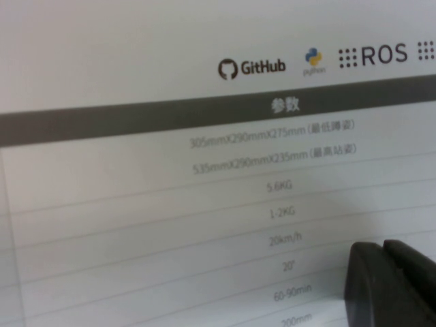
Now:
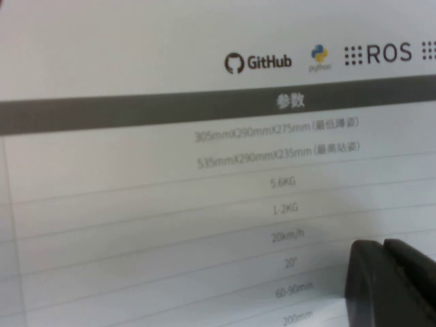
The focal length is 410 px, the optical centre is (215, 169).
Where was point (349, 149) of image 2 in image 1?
[346, 151]
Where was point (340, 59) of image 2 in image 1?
[335, 62]
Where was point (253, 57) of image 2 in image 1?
[246, 63]
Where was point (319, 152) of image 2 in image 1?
[315, 155]
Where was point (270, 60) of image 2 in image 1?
[264, 65]
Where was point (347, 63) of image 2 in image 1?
[341, 66]
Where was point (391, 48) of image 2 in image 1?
[386, 49]
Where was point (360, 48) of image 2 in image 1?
[354, 50]
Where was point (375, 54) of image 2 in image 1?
[370, 56]
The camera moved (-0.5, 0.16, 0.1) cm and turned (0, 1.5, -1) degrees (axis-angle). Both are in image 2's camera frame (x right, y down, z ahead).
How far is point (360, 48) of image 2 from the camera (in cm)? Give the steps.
Match in image 1: (354, 50)
Lens distortion: small
Without the rotation = (354, 50) rotated by (0, -1.5, 1) degrees = (344, 53)
Shift in x = 344 − 360 = -16 px
Pixels from centre = 344 − 215 = 129 px
Depth = (focal length × move right − pixels from centre × move ahead) / shift = (410 × (-0.5) − 129 × 0.1) / (-16) = (-205 − 12.9) / (-16) = -217.9 / (-16) = 13.6 cm
